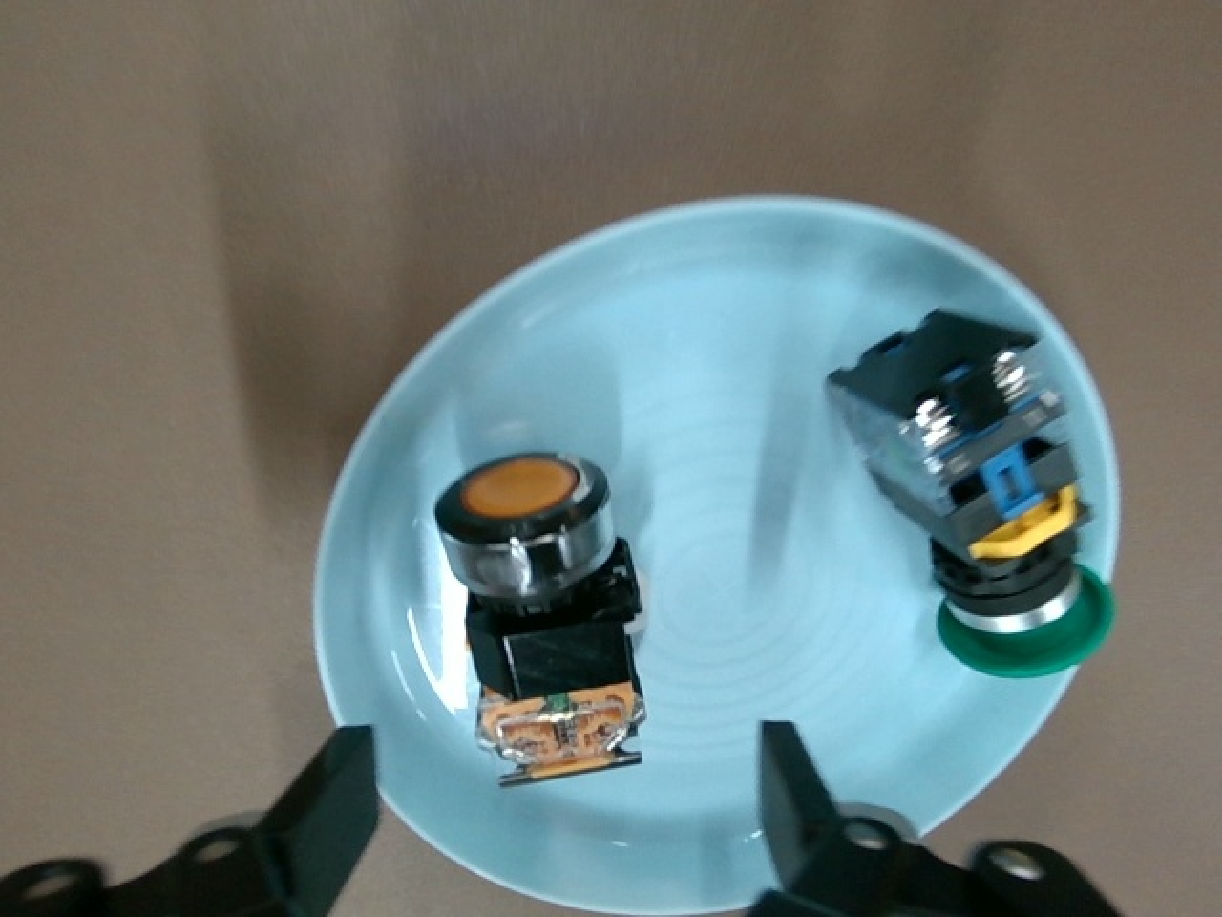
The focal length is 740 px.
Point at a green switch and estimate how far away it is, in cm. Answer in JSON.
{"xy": [980, 499], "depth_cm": 14.5}
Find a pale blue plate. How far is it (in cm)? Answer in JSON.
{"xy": [764, 342], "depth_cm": 16.3}
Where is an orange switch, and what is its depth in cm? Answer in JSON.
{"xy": [535, 612], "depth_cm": 14.8}
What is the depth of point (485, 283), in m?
0.152
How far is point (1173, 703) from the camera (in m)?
0.224
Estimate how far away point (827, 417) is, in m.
0.172
